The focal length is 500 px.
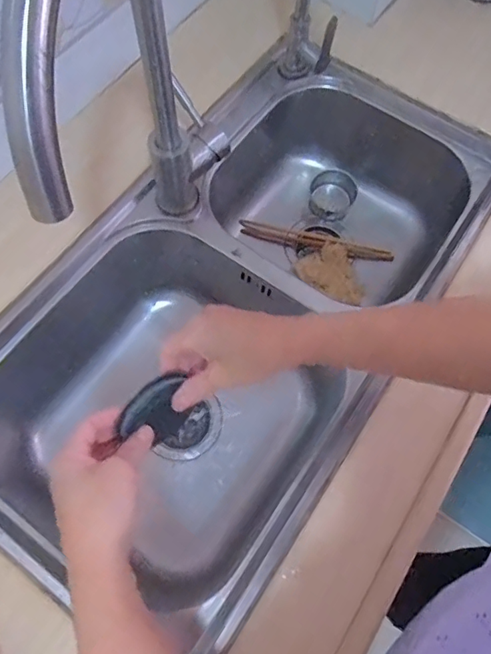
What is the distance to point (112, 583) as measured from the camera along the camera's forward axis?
335 millimetres

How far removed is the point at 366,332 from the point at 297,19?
44.8 cm

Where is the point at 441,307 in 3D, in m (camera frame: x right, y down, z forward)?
(0.151, -0.015, 0.381)

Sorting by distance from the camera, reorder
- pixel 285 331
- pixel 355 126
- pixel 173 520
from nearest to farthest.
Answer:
pixel 285 331 → pixel 173 520 → pixel 355 126

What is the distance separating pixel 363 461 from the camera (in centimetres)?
46.8

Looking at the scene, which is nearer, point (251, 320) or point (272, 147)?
point (251, 320)

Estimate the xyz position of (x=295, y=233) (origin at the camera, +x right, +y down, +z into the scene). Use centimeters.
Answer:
(7.6, -14.4, 75.1)

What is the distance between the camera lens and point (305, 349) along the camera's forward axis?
404 millimetres

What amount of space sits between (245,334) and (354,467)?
6.75 inches

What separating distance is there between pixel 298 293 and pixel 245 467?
24.7 centimetres

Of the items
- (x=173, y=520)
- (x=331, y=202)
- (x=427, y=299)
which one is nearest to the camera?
(x=427, y=299)

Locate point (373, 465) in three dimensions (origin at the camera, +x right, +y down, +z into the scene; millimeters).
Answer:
(118, 127, 466)

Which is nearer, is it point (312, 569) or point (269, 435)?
point (312, 569)

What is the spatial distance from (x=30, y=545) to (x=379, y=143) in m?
0.650

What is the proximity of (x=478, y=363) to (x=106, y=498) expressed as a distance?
0.964 feet

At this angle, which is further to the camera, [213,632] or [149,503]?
[149,503]

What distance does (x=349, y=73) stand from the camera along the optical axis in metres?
0.661

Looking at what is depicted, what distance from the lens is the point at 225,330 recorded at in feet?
1.334

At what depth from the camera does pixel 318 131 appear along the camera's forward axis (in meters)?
0.735

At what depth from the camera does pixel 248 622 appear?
419mm

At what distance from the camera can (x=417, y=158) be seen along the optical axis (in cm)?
68.6

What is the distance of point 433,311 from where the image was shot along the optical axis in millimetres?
384

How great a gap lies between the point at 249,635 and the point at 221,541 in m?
0.221
